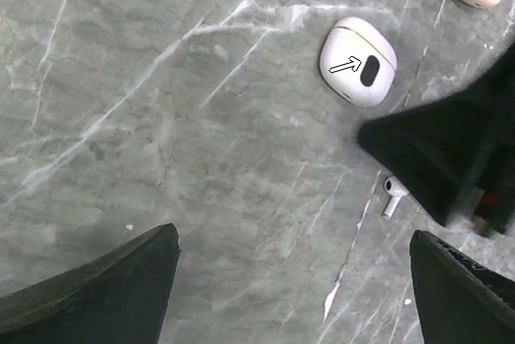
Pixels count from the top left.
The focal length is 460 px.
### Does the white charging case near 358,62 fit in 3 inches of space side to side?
Yes.

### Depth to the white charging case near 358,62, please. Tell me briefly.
Roughly 10.6 inches.

